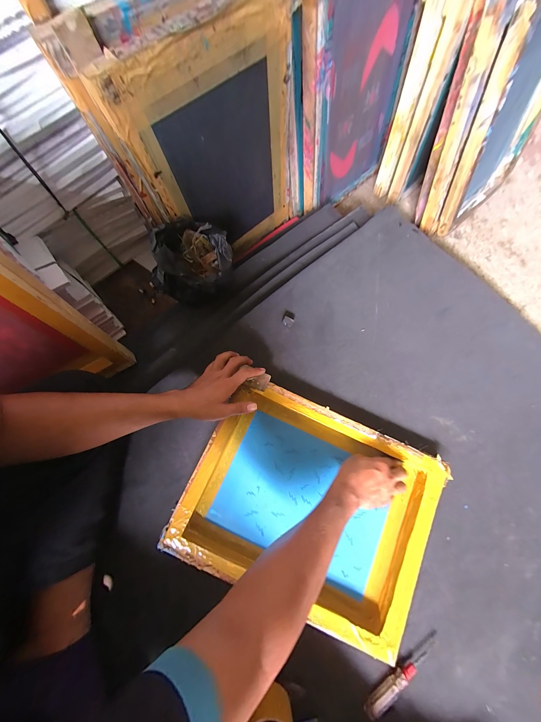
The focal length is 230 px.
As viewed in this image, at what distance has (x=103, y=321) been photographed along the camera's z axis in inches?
24.63

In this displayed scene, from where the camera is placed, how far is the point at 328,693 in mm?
405

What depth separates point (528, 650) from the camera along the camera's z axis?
0.418 meters

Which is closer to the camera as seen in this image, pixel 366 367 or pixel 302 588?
pixel 302 588

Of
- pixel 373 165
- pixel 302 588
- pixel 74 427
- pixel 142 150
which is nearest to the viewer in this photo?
pixel 302 588

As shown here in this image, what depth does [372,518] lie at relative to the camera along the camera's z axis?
0.474m

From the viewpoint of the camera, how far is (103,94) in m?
0.322

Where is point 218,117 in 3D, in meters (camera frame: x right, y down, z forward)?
(-0.097, -0.447, 0.429)

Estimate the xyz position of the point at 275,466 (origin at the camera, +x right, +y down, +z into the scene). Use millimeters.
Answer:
(11, 222, 489)

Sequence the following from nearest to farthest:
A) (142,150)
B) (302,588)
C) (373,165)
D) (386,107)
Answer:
(302,588), (142,150), (386,107), (373,165)

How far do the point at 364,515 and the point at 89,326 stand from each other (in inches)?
26.48

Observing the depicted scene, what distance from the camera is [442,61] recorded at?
0.494 m

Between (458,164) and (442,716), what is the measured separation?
3.733ft

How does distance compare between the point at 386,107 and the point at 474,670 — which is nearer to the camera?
the point at 474,670

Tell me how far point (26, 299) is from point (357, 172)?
914 mm

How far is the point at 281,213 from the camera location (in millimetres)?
725

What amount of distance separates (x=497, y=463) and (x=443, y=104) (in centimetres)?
83.3

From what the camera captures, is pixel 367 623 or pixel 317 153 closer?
pixel 367 623

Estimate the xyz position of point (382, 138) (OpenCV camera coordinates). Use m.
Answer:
(0.343, -0.681, 0.713)

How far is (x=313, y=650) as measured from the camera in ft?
1.402

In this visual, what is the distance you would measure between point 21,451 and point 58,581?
0.775 ft

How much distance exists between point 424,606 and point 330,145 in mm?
1047

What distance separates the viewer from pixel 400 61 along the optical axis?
57.3 centimetres
